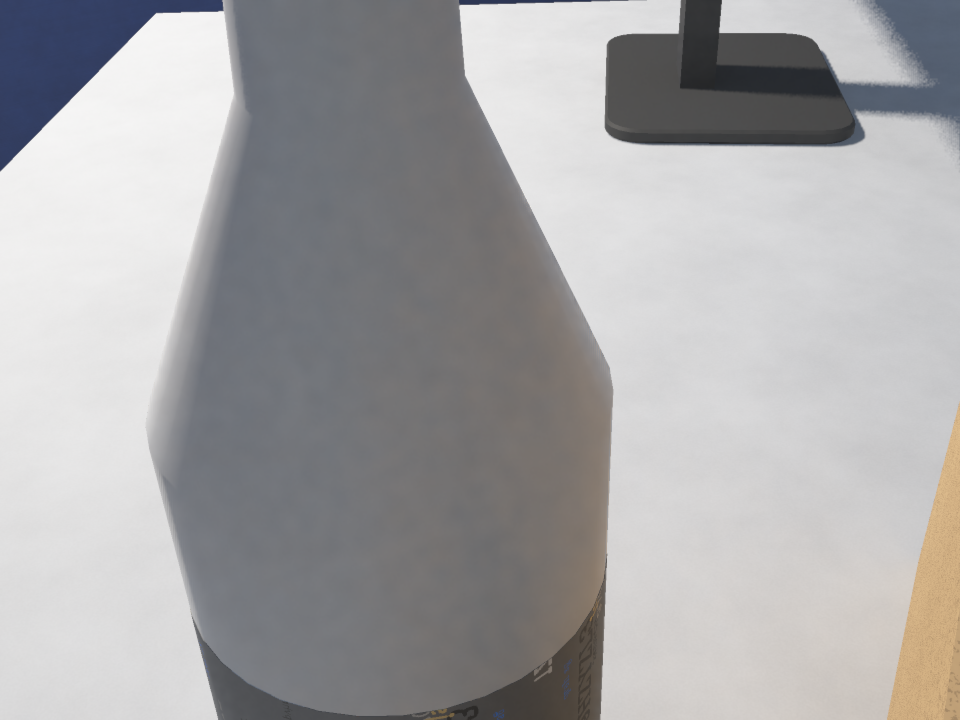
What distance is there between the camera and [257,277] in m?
0.144

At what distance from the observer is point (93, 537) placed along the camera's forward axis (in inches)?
16.74

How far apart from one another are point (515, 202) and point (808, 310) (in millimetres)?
426

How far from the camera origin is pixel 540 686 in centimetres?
17.7

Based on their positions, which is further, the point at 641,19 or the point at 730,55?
the point at 641,19

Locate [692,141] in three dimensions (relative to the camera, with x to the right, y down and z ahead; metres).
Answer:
(0.144, -0.148, 0.732)

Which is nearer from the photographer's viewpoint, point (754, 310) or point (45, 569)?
point (45, 569)

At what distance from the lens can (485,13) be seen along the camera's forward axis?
1013 mm

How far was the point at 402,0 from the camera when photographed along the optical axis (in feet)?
0.433

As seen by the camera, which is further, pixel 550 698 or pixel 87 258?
pixel 87 258

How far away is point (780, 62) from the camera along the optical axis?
838 millimetres

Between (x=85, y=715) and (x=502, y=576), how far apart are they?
0.824 feet

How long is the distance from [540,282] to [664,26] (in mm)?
866

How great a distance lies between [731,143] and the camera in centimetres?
73.2

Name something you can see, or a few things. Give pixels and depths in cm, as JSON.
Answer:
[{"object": "monitor", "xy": [728, 99], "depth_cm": 77.5}]

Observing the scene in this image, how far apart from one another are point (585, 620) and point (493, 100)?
26.78 inches

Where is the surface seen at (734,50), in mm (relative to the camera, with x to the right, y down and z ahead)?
(204, -248, 866)

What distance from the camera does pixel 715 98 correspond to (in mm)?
777
